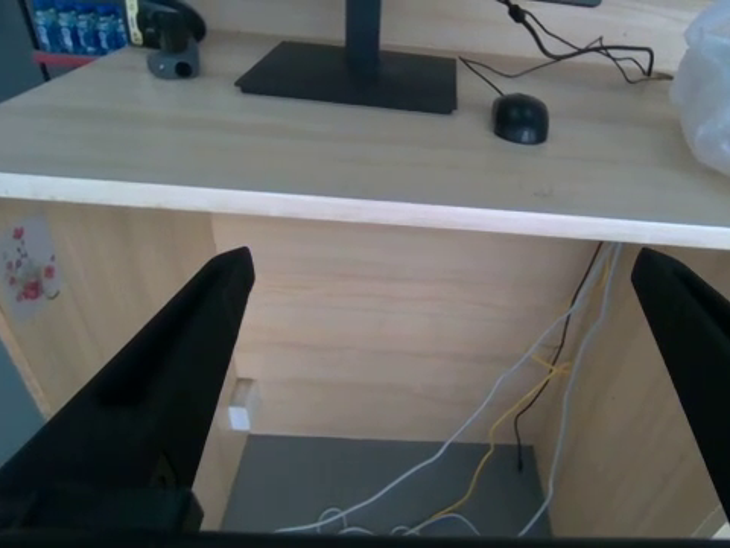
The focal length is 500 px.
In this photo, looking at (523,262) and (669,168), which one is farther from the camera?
(523,262)

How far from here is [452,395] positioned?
1155mm

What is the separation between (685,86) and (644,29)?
1.173 feet

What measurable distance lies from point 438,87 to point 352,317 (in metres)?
0.573

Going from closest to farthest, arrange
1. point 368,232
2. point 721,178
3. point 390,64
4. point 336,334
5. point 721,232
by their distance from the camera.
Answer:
point 721,232
point 721,178
point 390,64
point 368,232
point 336,334

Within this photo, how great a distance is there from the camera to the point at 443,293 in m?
0.970

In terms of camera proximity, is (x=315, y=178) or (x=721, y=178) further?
(x=721, y=178)

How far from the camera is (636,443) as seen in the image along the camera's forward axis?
0.782 m

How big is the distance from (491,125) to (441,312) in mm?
560

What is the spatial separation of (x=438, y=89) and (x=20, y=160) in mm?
391

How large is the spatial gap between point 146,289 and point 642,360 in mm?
763

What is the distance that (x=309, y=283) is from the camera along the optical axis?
3.231 feet

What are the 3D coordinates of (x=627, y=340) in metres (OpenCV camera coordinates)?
(0.453, 0.115, 0.816)

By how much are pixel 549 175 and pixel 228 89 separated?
34.3 cm

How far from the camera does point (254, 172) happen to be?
1.195 ft

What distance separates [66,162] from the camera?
1.190ft

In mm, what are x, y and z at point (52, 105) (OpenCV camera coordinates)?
(-274, -148, 461)

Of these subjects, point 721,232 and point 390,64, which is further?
point 390,64

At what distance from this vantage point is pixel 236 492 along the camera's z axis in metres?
1.166

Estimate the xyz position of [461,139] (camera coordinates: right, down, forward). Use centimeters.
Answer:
(8.9, -12.4, 45.4)

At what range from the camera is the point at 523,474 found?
1170mm

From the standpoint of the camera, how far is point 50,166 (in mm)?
357

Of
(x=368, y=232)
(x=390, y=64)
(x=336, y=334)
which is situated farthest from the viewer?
(x=336, y=334)
